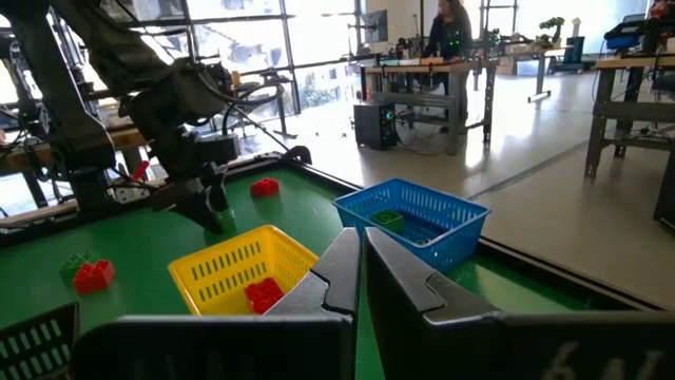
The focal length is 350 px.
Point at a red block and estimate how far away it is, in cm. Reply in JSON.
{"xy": [95, 276], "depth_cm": 39.8}
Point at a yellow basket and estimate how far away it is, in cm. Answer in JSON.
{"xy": [261, 254], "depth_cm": 37.8}
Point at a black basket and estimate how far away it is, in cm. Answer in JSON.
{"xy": [38, 339], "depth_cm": 28.5}
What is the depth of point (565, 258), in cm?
164.4
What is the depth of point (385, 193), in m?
0.46
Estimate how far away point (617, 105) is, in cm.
225.5
